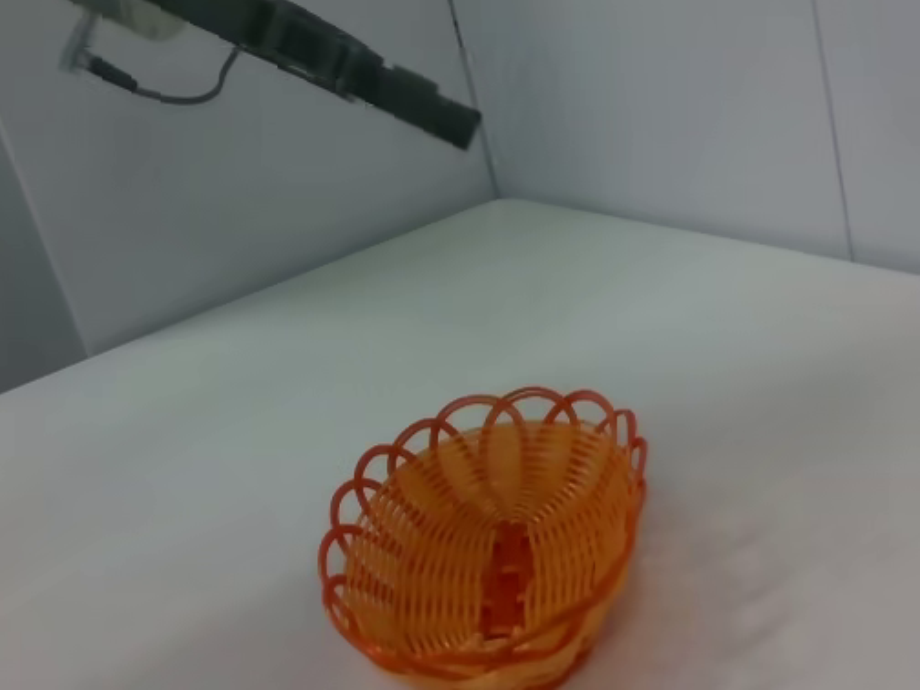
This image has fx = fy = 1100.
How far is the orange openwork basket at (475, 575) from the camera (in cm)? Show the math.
Actual span ≈ 12.4 cm
Edges: (330, 531), (634, 543)
Span in pixels = √((634 - 330)² + (543 - 531)²) = 304 px
Depth = focal length × actual span / span in pixels = 1100 × 12.4 / 304 = 44.9 cm
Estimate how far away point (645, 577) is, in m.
0.424
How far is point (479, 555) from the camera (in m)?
0.455
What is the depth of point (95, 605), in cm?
51.9
